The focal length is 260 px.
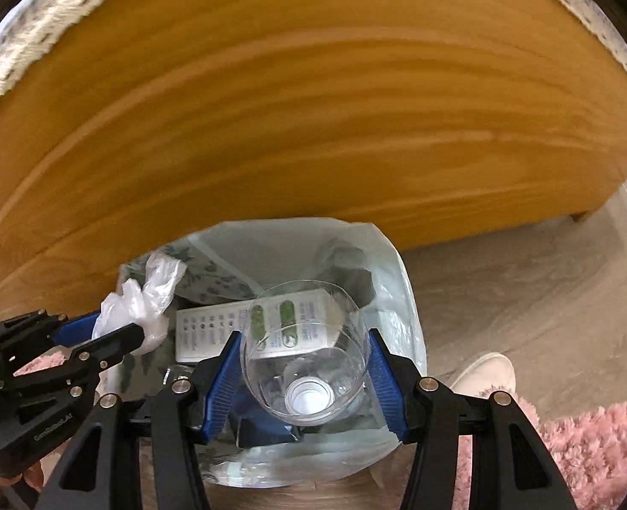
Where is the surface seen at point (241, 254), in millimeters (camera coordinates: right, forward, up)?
(-64, 229, 1)

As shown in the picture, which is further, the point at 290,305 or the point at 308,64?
the point at 290,305

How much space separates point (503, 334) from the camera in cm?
31.7

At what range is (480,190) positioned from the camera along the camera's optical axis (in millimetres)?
222

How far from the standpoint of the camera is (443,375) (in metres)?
0.31

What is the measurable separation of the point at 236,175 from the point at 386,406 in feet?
0.51

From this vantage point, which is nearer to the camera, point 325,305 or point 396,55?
point 396,55

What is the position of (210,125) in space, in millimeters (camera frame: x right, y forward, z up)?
(-56, 124, 72)

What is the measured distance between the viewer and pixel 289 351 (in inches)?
5.33

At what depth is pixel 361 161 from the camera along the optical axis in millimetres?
172

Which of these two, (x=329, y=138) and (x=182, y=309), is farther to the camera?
(x=182, y=309)

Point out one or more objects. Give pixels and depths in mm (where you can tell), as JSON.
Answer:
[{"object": "pink shaggy rug", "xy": [588, 454]}, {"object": "translucent bag", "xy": [409, 322], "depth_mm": 160}, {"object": "bin", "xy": [346, 258], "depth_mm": 214}, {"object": "pale shoe", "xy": [486, 373], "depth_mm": 278}, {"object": "clear plastic bottle", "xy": [307, 348]}]

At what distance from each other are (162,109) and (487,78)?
188 millimetres

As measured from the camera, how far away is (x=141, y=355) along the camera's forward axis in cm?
22.2

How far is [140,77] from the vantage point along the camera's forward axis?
83 mm

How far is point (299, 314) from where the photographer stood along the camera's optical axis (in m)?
0.14

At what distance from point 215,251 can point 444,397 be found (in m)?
0.21

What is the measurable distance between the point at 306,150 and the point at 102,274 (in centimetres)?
27.4
